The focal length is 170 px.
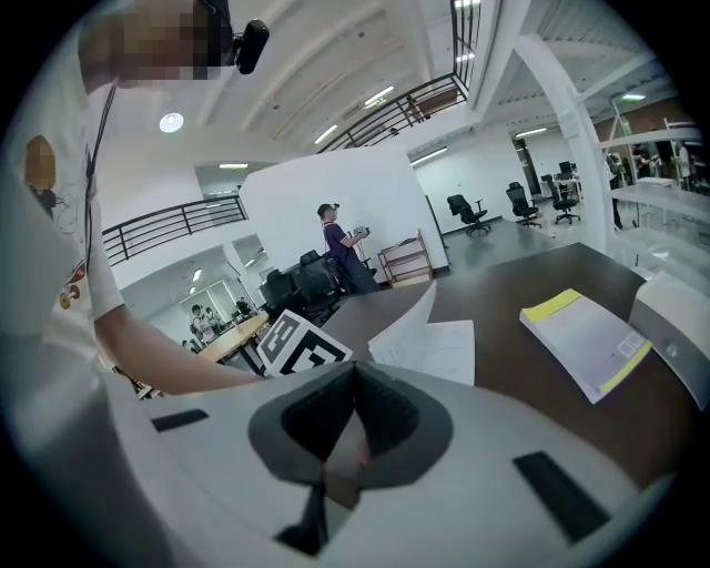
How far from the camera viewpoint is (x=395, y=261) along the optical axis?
2.749m

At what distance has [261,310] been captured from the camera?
3.450 m

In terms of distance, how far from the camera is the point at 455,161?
3.737 m

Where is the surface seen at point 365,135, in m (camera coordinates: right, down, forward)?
(0.283, -3.858, 3.553)

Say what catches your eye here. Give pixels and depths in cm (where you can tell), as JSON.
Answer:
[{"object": "marker cube", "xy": [298, 347], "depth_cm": 15.8}, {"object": "dark table", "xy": [498, 291], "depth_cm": 44.4}, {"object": "white book", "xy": [445, 350], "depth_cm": 35.6}, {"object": "yellow-edged book", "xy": [589, 332]}]

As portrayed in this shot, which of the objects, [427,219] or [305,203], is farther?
[305,203]

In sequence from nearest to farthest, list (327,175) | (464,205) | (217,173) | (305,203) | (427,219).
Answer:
(427,219)
(327,175)
(305,203)
(464,205)
(217,173)

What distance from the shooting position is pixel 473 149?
334.7cm

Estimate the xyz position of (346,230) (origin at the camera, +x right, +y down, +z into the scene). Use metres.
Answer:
(-0.150, -0.981, 3.027)

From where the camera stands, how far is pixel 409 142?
3089 millimetres

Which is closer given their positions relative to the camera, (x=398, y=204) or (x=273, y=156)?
(x=398, y=204)

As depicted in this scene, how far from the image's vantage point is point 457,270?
8.195 feet

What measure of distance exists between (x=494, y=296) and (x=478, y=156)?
5.530 meters

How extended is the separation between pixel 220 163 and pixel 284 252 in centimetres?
434.8

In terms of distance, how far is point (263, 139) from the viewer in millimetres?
5028

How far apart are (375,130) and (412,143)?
1267 mm

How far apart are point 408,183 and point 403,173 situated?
0.590 ft

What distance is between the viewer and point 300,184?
3.041 metres
